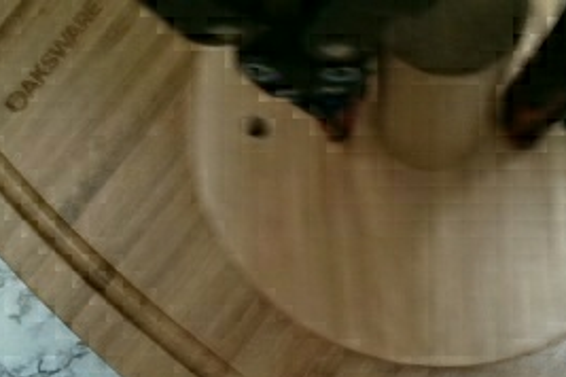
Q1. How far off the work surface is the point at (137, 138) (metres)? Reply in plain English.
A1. Relative to the work surface, the height of the point at (137, 138) is 0.019 m.

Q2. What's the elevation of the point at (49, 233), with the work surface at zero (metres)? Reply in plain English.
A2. Measured up from the work surface, the point at (49, 233) is at 0.019 m.

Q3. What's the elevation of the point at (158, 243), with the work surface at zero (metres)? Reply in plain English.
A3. Measured up from the work surface, the point at (158, 243) is at 0.018 m.

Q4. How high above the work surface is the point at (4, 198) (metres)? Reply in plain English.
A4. Measured up from the work surface, the point at (4, 198) is at 0.019 m.

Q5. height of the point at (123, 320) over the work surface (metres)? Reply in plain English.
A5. Relative to the work surface, the height of the point at (123, 320) is 0.018 m.

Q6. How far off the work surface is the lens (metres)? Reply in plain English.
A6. The camera is 0.227 m above the work surface.

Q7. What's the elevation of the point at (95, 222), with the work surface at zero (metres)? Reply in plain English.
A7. Relative to the work surface, the height of the point at (95, 222) is 0.019 m.

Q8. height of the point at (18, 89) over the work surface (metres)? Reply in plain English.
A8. Measured up from the work surface, the point at (18, 89) is at 0.019 m.

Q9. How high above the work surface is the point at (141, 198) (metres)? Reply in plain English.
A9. The point at (141, 198) is 0.019 m above the work surface.

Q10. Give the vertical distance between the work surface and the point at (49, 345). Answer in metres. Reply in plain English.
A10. The point at (49, 345) is 0.000 m above the work surface.

